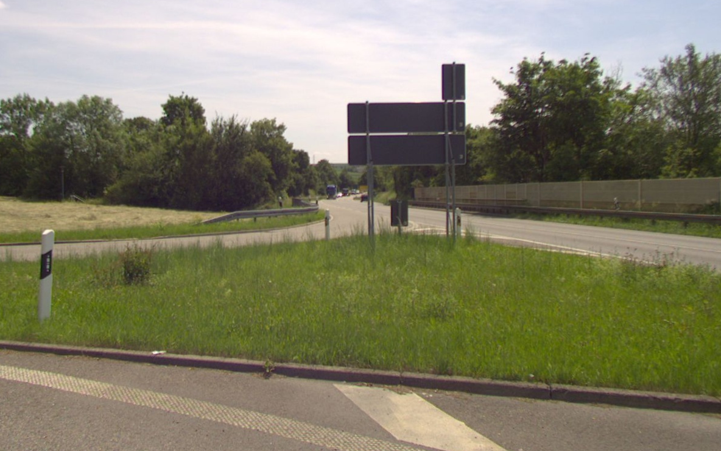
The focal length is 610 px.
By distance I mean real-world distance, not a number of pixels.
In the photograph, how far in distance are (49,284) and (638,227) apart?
84.6 ft

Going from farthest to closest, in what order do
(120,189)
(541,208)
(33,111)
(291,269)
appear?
(33,111)
(120,189)
(541,208)
(291,269)

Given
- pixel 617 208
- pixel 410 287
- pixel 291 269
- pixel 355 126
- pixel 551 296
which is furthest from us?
pixel 617 208

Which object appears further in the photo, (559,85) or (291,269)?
(559,85)

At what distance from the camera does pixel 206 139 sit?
1854 inches

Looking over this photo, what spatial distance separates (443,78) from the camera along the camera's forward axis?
15.7 m

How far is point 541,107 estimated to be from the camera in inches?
1690

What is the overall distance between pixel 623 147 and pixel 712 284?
3689cm

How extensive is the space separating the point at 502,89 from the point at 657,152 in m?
11.6

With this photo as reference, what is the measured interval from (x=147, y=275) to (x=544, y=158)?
4234cm

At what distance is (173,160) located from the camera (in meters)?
50.4

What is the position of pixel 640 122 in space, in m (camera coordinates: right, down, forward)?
(19.38, -7.16, 46.22)

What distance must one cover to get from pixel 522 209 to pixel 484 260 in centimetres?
3031

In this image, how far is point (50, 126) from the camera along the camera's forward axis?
58553 millimetres

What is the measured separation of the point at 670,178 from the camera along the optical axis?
3288cm

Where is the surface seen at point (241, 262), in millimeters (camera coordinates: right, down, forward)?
(-2196, 681, 11022)

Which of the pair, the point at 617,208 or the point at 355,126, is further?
the point at 617,208

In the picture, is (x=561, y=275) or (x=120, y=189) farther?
(x=120, y=189)

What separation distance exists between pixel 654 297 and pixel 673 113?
33918 mm

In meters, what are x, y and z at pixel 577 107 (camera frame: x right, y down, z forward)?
(13.63, -7.38, 41.20)

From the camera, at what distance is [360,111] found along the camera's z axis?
15.4 metres

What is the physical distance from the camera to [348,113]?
15318mm

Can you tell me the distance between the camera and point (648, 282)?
871 centimetres
